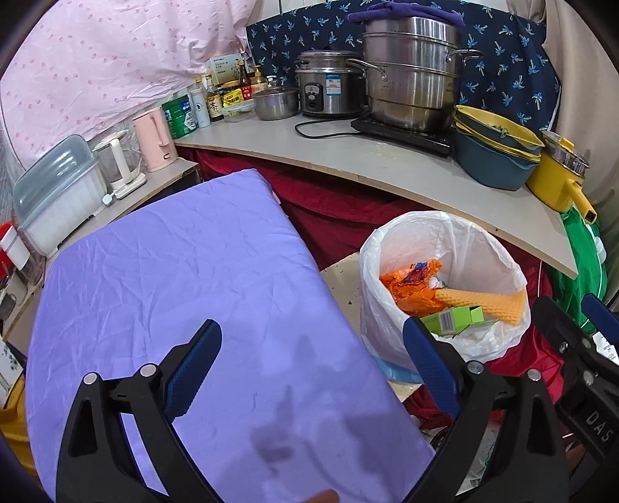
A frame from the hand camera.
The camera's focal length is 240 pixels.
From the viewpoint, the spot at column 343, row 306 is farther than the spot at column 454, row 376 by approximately 19.2 inches.
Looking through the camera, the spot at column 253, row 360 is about 9.5 inches away.
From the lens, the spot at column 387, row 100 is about 19.2 inches away.
